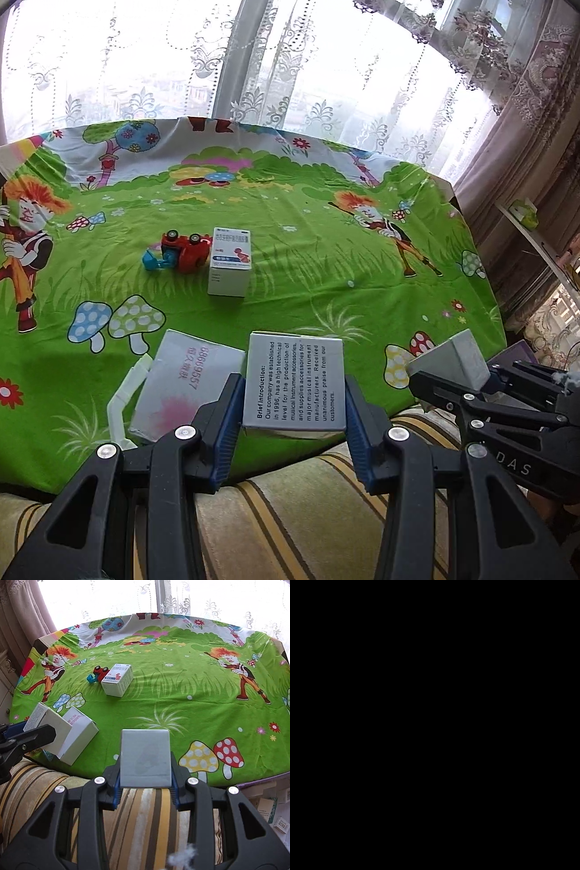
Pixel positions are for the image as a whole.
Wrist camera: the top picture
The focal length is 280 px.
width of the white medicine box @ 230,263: 41 mm.
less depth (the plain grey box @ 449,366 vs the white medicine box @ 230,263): The plain grey box.
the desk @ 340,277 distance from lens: 355 mm.
